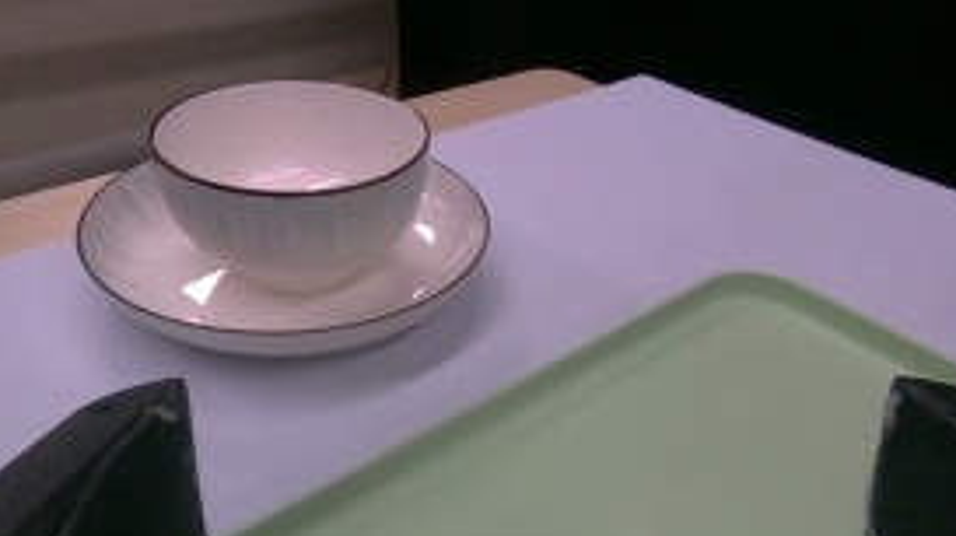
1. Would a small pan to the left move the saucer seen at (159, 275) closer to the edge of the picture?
no
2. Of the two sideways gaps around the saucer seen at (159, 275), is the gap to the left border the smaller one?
yes
